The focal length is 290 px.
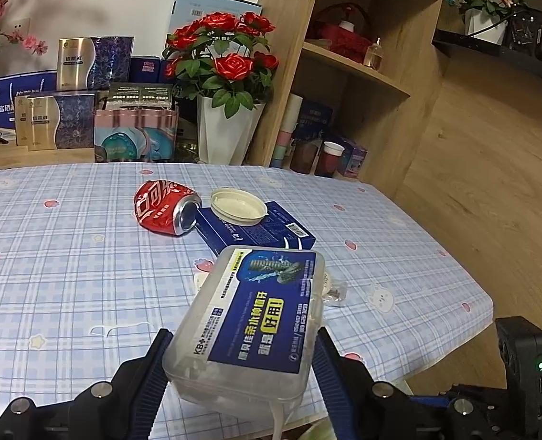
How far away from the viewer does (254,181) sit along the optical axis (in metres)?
0.689

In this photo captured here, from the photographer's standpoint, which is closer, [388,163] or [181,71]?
[181,71]

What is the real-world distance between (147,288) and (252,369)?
28.1cm

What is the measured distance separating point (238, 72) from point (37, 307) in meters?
0.552

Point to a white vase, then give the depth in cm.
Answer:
(223, 131), 70.6 cm

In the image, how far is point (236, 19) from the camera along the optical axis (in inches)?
21.22

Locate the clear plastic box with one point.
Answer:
(249,327)

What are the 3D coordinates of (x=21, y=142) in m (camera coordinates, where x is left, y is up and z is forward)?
(0.729, 0.267, 0.624)

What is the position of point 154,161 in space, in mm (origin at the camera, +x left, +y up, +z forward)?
(276, 148, 658)

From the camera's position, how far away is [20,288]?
255 millimetres

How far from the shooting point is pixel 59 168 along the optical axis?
1.709 feet

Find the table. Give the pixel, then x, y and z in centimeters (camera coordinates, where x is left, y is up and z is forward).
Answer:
(51, 274), at (27.5, -6.1, 29.1)

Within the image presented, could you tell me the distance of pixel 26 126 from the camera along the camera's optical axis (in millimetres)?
597

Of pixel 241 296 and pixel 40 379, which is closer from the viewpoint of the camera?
pixel 241 296

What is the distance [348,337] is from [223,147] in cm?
55.8

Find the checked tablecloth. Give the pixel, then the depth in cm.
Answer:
[27,274], 27.5 cm

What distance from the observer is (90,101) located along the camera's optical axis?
25.23 inches

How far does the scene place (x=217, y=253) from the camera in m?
0.399

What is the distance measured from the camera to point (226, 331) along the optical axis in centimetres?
10.2

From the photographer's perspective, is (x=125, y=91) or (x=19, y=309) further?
(x=125, y=91)

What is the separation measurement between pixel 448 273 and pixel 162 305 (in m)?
0.621
